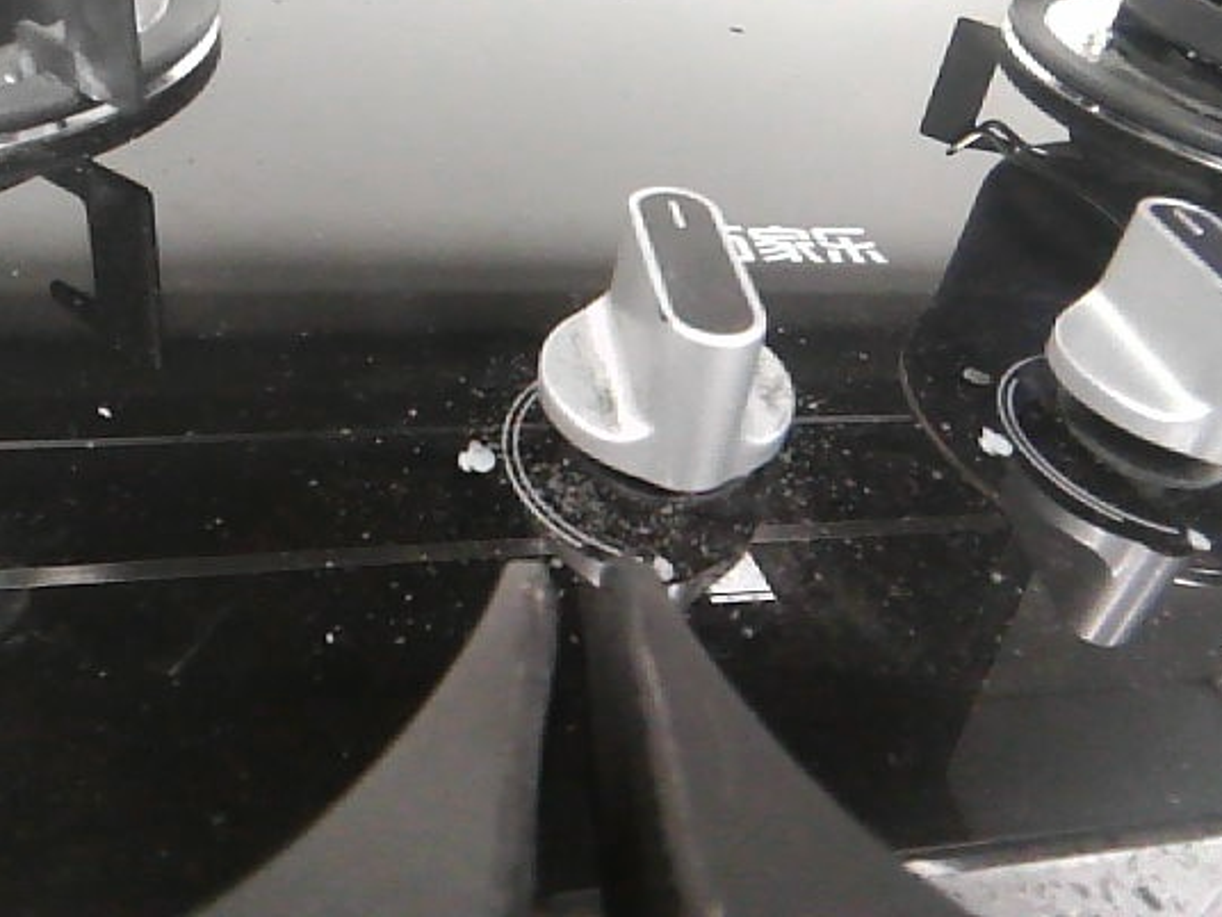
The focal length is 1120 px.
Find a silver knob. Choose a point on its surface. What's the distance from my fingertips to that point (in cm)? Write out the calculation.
Where the fingertips would meet: pixel (578, 643), depth ≈ 11.6 cm
Silver knob: pixel (664, 386), depth ≈ 16.8 cm
Ahead = object depth - fingertip depth = 16.8 - 11.6 = 5.2 cm
Right of the fingertips ≈ 1.3 cm
Down from the fingertips ≈ -2.4 cm
Distance = sqrt(ahead^2 + right^2 + down^2) = sqrt(5.2^2 + 1.3^2 + (-2.4)^2) = 5.9 cm
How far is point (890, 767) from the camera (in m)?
0.151
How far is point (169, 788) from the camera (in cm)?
13.6
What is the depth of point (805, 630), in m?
0.169
